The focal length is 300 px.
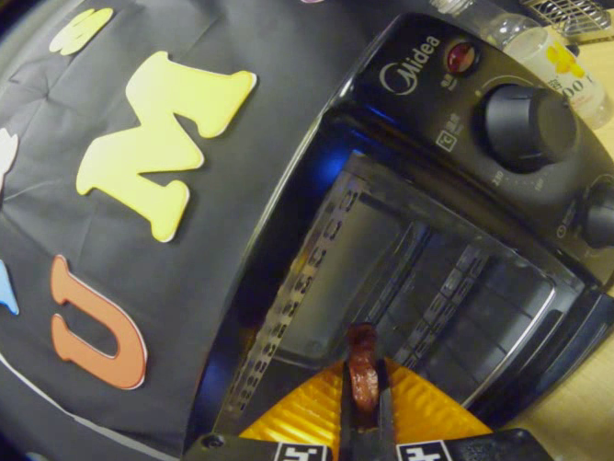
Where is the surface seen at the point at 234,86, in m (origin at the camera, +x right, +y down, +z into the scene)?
(-0.137, -0.285, 0.456)

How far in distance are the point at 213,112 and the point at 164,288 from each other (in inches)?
14.31

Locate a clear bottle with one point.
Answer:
[550, 57]

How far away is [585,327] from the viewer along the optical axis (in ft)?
0.398

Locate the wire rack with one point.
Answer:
[449,296]

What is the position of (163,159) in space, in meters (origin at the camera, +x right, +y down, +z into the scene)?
(-0.263, -0.145, 0.474)

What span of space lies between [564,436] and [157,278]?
0.614 meters

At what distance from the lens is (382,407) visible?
85 millimetres

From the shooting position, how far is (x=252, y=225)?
480mm

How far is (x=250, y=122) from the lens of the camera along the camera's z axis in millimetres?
463

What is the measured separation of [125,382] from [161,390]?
10.5cm

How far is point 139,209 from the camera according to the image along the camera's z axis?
485 millimetres

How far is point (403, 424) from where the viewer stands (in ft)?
0.237

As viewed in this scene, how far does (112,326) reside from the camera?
50.3 centimetres

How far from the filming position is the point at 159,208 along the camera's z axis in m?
0.484

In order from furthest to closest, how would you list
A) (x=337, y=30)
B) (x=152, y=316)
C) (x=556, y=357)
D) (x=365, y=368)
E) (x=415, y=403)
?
1. (x=152, y=316)
2. (x=337, y=30)
3. (x=556, y=357)
4. (x=365, y=368)
5. (x=415, y=403)

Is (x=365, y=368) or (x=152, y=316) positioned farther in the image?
(x=152, y=316)

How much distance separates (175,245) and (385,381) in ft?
1.550

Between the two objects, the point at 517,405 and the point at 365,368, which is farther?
the point at 517,405
